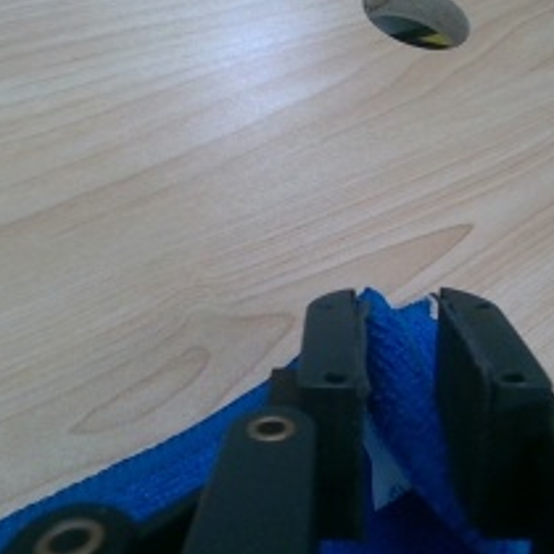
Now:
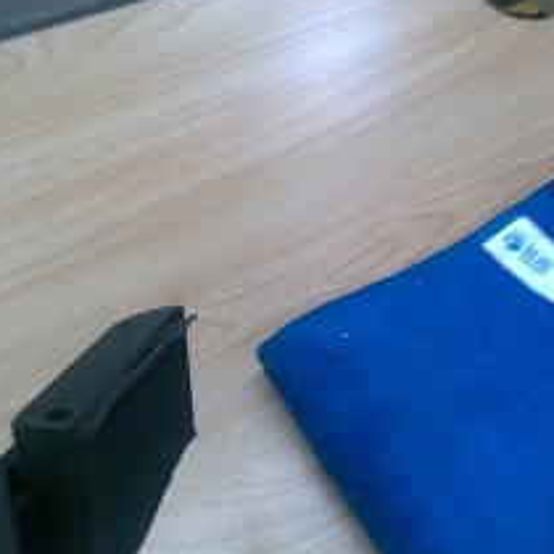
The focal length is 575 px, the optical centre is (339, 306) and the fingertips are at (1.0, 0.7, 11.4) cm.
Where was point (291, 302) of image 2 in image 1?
[6, 472]
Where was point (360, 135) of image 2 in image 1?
[174, 188]
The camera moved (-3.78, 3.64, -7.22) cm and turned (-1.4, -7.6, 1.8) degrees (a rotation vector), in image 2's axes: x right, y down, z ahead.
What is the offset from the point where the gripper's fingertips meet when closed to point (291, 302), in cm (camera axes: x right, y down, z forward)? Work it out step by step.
In image 1: (6, 472)
Lens distortion: small
Without the rotation = (6, 472) rotated by (1.4, 7.6, -1.8) degrees = (108, 455)
Disparity in x = 108 - 291 = -183 px
Pixels from centre = 108 - 339 = -231 px
Depth = (focal length * move right - pixels from centre * move ahead) / disparity = (575 * (-3.78) - (-231) * (-7.22)) / (-183) = (-2173.5 - 1667.82) / (-183) = -3841.32 / (-183) = 21.0 cm
Right of the camera = (x - centre x) * depth / focal length = (291 - 339) * 21.0 / 575 = -1.8 cm
Down from the camera = (y - centre y) * depth / focal length = (302 - 306) * 21.0 / 575 = -0.1 cm
Offset = (right, down, depth) - fingertips = (-1.8, -0.1, 21.0) - (1.0, 0.7, 11.4) = (-2.8, -0.8, 9.6) cm
Between the fingers? no
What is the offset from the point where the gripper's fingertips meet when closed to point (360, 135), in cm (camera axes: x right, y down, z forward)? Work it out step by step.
In image 1: (174, 188)
Lens distortion: small
Without the rotation = (174, 188) rotated by (1.4, 7.6, -1.8) degrees = (250, 181)
Disparity in x = 250 - 360 = -110 px
Pixels from centre = 250 - 339 = -89 px
Depth = (focal length * move right - pixels from centre * move ahead) / disparity = (575 * (-3.78) - (-89) * (-7.22)) / (-110) = (-2173.5 - 642.58) / (-110) = -2816.08 / (-110) = 25.6 cm
Right of the camera = (x - centre x) * depth / focal length = (360 - 339) * 25.6 / 575 = 0.9 cm
Down from the camera = (y - centre y) * depth / focal length = (135 - 306) * 25.6 / 575 = -7.6 cm
Offset = (right, down, depth) - fingertips = (0.9, -7.6, 25.6) - (1.0, 0.7, 11.4) = (-0.1, -8.3, 14.2) cm
Between the fingers? no
